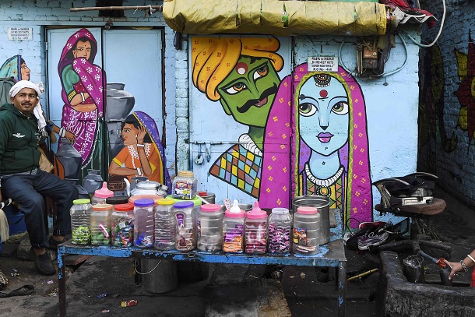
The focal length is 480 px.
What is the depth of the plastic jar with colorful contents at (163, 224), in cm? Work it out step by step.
Edges: (165, 198), (165, 250)
Actual size: about 37.9 cm
Apparent size = 250 - 198 = 52 px
Distance from the camera = focal length * actual size / apparent size = 480 * 37.9 / 52 = 349.8 cm
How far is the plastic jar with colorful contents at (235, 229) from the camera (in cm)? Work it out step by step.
Edges: (235, 199), (232, 253)
Actual size: about 37.5 cm
Apparent size = sqrt((235 - 232)^2 + (253 - 199)^2) = 54 px
Distance from the camera = focal length * actual size / apparent size = 480 * 37.5 / 54 = 333.3 cm
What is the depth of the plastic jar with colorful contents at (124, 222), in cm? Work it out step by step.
Edges: (123, 203), (123, 247)
Actual size: about 32.2 cm
Apparent size = 247 - 203 = 44 px
Distance from the camera = focal length * actual size / apparent size = 480 * 32.2 / 44 = 351.3 cm
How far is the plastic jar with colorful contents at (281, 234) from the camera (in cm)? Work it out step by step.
Edges: (279, 207), (279, 254)
Actual size: about 33.2 cm
Apparent size = 254 - 207 = 47 px
Distance from the camera = focal length * actual size / apparent size = 480 * 33.2 / 47 = 339.1 cm
